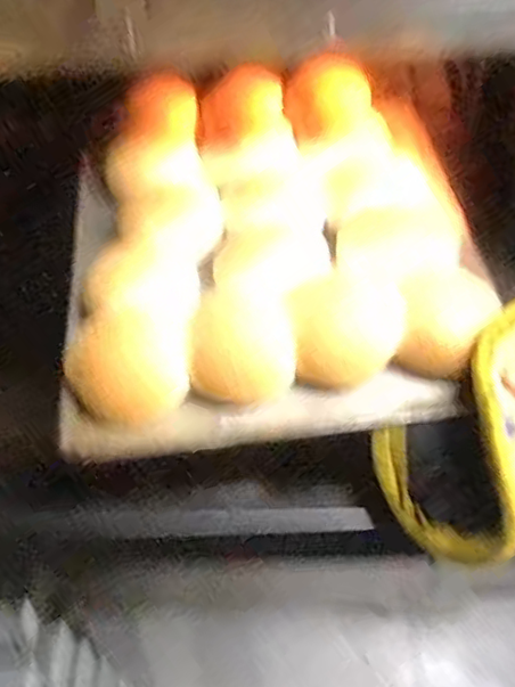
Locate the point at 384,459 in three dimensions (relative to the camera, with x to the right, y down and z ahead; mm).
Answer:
(89, 81, 471)

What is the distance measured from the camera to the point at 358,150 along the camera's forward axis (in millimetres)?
607

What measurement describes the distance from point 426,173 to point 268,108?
15.7 centimetres

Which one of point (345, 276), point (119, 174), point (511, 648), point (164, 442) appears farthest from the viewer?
point (511, 648)

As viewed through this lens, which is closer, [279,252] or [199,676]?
[279,252]

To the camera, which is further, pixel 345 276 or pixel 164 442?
pixel 345 276

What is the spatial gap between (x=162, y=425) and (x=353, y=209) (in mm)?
244

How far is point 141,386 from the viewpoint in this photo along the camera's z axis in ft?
1.563

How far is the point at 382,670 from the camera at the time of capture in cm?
130.2

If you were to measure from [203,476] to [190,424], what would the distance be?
0.111m

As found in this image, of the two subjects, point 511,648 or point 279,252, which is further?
point 511,648

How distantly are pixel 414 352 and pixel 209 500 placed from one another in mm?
205

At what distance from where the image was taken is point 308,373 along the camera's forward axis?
1.582 ft

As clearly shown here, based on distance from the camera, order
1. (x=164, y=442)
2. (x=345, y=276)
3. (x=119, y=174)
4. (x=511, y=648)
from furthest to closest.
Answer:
1. (x=511, y=648)
2. (x=119, y=174)
3. (x=345, y=276)
4. (x=164, y=442)

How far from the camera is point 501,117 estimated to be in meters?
0.650

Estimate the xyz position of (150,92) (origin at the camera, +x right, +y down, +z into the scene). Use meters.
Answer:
(-0.103, -0.243, 0.696)

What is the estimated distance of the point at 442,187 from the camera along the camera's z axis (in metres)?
0.622

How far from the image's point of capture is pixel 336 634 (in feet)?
4.380

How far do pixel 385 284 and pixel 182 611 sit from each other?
3.264ft

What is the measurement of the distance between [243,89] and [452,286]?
296mm

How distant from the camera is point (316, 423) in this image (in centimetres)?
47.0

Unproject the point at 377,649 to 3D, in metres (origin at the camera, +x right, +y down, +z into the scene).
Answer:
(0.241, 0.612, 1.317)

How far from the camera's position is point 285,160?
61.0cm
